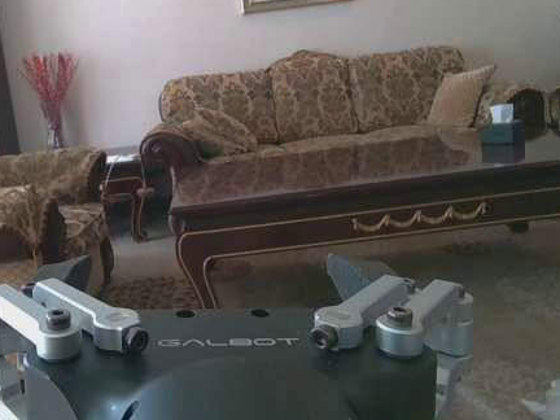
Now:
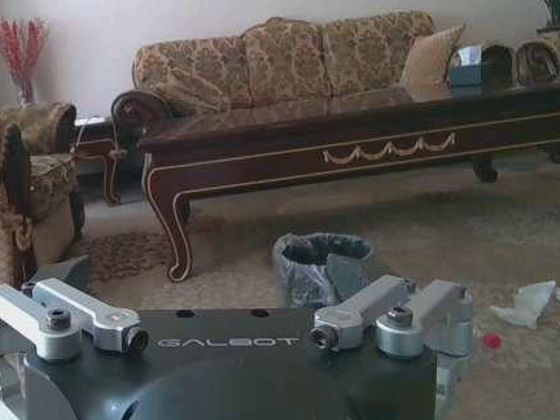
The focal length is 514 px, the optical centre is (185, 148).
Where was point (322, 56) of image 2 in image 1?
[349, 91]
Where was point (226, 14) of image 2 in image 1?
[252, 47]
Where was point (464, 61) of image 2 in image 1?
[495, 118]
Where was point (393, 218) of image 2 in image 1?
[421, 274]
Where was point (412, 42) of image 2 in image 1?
[441, 78]
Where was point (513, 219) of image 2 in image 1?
[545, 283]
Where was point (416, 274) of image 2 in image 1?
hidden
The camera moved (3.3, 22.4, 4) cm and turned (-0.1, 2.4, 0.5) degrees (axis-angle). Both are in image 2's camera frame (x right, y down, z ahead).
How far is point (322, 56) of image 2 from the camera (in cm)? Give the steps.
Match in image 1: (349, 91)
Lens distortion: small
Corrected for the turn = (349, 91) rotated by (0.1, -2.4, -0.5) degrees = (325, 89)
Disparity in y = 89 - 56 = 33 px
Pixels from centre = 89 - 148 = -59 px
Depth = (focal length × move down - pixels from centre × move ahead) / disparity = (514 × 22.4 - (-59) × 4) / 33 = (11513.6 - (-236)) / 33 = 11749.6 / 33 = 356.0 cm
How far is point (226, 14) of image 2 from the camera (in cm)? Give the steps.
Match in image 1: (252, 47)
Lens distortion: small
Corrected for the turn = (252, 47) rotated by (0.1, -2.4, -0.5) degrees = (229, 46)
Disparity in y = 46 - 14 = 32 px
Pixels from centre = 46 - 148 = -102 px
Depth = (focal length × move down - pixels from centre × move ahead) / disparity = (514 × 22.4 - (-102) × 4) / 32 = (11513.6 - (-408)) / 32 = 11921.6 / 32 = 372.6 cm
